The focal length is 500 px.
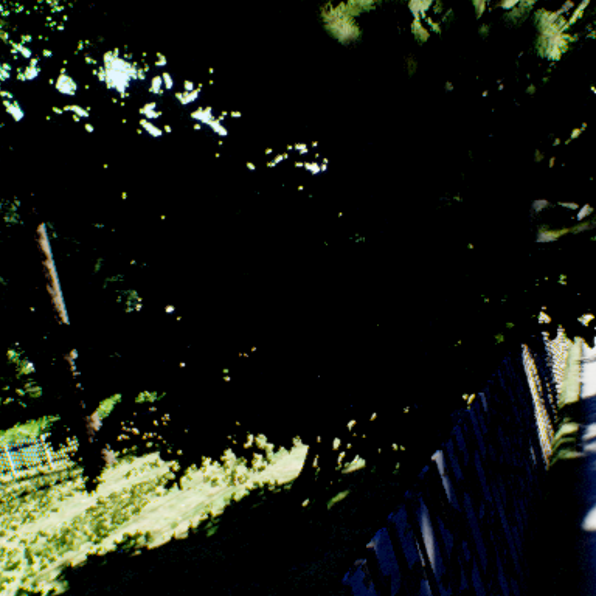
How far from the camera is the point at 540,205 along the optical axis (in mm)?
3850

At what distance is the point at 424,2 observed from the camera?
2.53m

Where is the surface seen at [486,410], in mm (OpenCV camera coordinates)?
(1317, 788, 3247)

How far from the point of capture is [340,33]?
2741mm

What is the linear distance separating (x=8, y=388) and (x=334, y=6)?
62804 millimetres

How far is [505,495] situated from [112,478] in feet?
39.8

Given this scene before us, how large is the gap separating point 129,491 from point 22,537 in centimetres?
192

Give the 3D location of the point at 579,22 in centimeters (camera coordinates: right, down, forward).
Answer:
(165, -159, 286)

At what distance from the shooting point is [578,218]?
135 inches

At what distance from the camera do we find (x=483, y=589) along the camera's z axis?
2273 mm

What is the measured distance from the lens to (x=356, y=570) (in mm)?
1458

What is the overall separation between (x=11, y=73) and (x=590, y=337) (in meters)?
4.93

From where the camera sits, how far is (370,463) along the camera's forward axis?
3471mm

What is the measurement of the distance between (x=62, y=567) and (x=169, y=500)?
204cm

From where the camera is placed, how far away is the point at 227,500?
293 inches

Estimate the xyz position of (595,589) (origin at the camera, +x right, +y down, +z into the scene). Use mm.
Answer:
(1769, 1732, 2616)

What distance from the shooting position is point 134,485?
10809 millimetres
